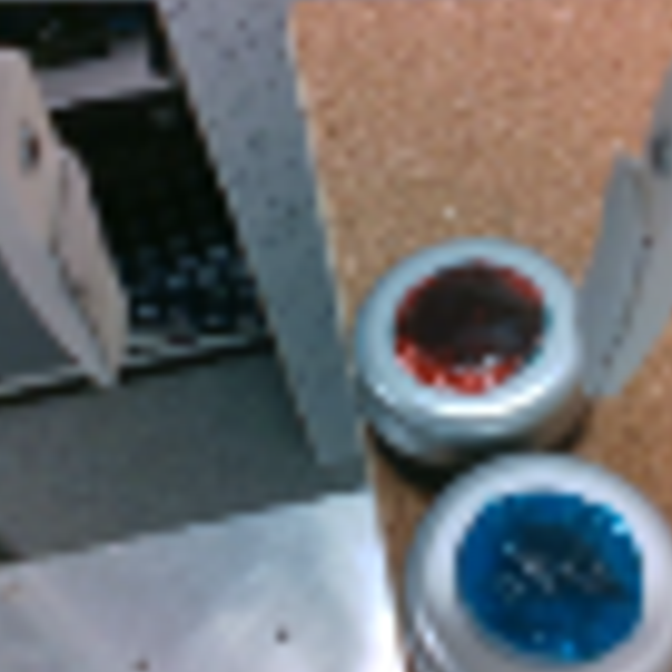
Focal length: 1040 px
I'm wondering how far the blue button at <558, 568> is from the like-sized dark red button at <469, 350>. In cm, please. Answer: Approximately 6.7 cm
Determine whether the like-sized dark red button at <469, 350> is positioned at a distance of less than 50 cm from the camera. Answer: Yes
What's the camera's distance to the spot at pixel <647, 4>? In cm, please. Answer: Approximately 40.4 cm
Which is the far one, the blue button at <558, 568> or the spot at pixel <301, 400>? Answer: The spot at pixel <301, 400>
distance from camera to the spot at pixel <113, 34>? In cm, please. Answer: Approximately 153.2 cm
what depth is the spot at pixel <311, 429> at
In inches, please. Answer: Approximately 65.0 in
